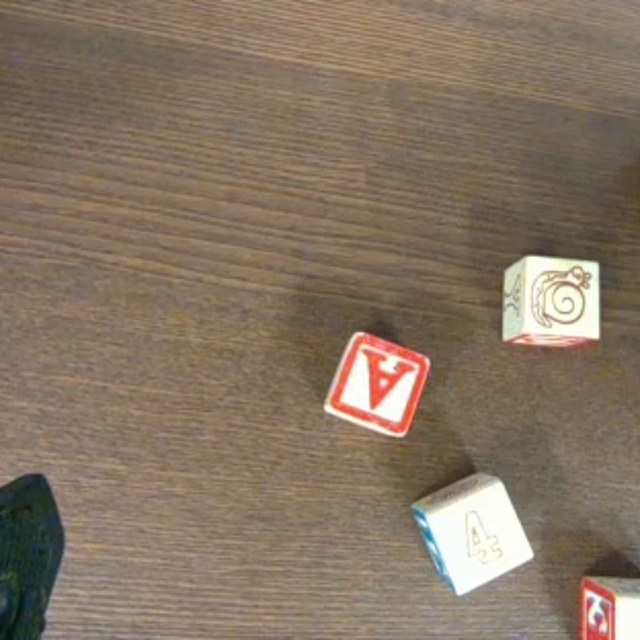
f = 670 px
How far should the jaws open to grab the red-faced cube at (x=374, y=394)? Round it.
Around 3 cm
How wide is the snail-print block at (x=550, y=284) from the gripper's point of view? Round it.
Around 4 cm
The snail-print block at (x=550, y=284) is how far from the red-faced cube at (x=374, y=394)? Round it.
Around 8 cm
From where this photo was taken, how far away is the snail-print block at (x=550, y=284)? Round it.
Around 26 cm
